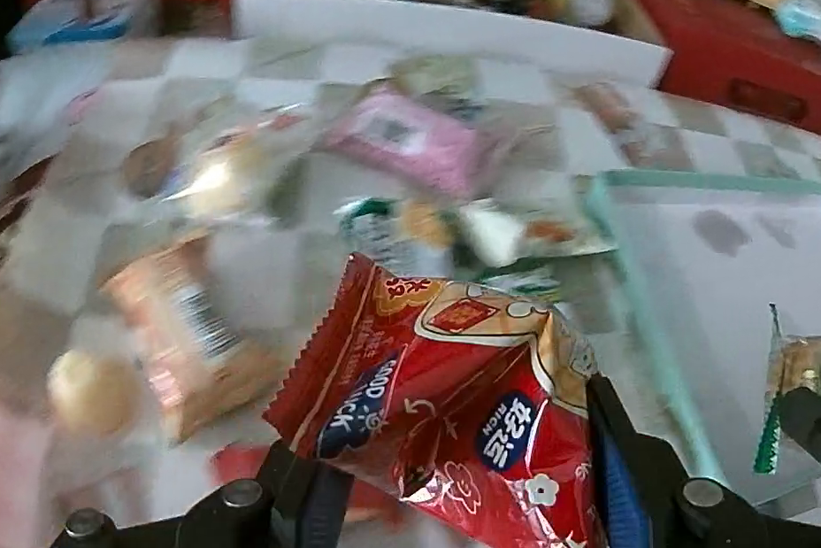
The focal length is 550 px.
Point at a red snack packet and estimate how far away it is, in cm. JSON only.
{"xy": [460, 405], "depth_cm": 9.3}
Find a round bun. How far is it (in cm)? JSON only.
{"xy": [93, 397], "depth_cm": 19.5}
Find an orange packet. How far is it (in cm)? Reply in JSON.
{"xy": [186, 335], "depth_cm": 21.6}
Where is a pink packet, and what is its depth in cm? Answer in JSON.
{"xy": [411, 140], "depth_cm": 33.2}
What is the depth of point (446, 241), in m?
0.30
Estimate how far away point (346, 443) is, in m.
0.08
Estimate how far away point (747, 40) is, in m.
0.57
